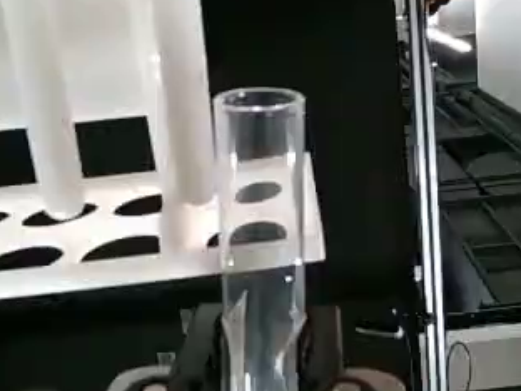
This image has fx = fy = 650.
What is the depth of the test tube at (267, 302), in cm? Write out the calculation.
Real size ≈ 1.6 cm
Edge pixels: (224, 304), (303, 302)
Size in the image = sqrt((303 - 224)^2 + (304 - 302)^2) = 79 px
Depth = focal length * real size / size in the image = 650 * 1.6 / 79 = 13.2 cm
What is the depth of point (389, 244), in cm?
149.9
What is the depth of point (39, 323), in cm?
151.5
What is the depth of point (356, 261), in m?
1.506
